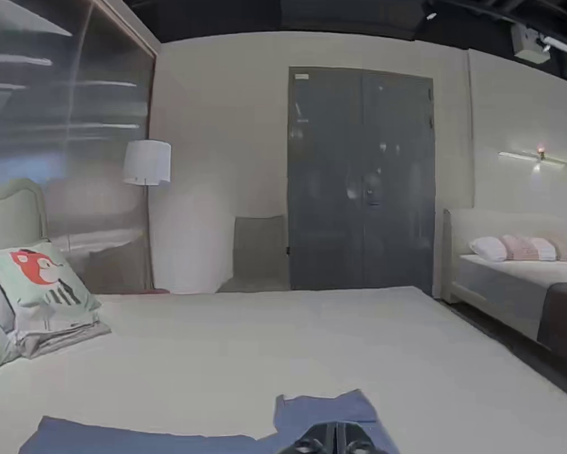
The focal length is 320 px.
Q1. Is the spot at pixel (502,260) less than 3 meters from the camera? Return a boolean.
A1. True

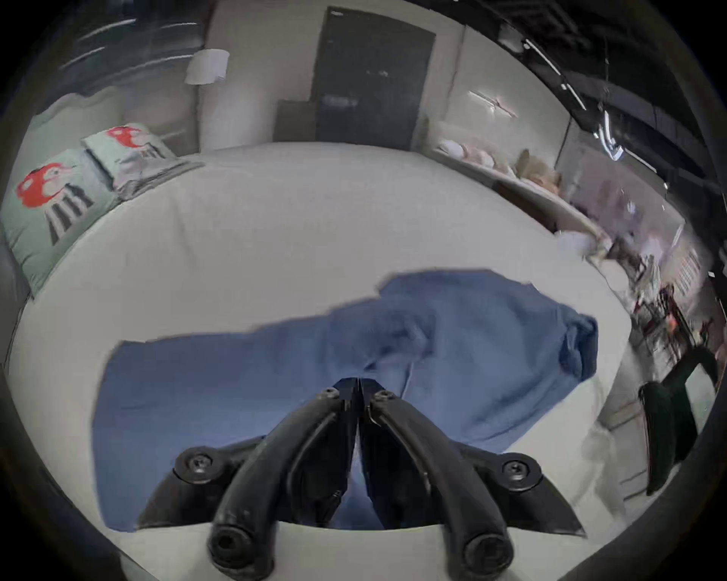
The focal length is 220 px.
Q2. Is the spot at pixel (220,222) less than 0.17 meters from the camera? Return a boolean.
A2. False

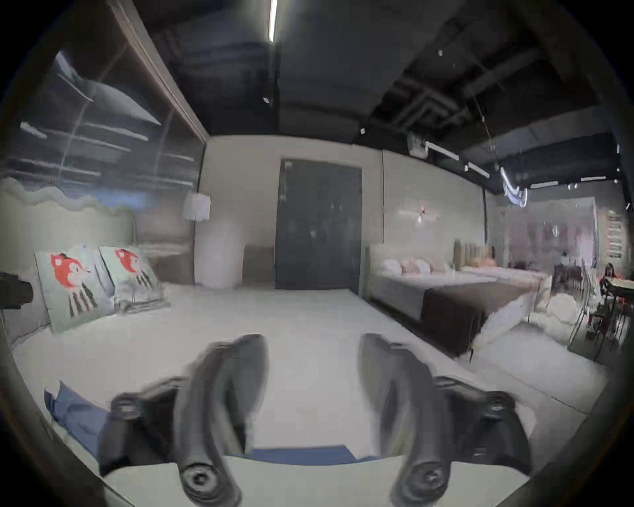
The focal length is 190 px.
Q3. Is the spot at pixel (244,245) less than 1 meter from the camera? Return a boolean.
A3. False

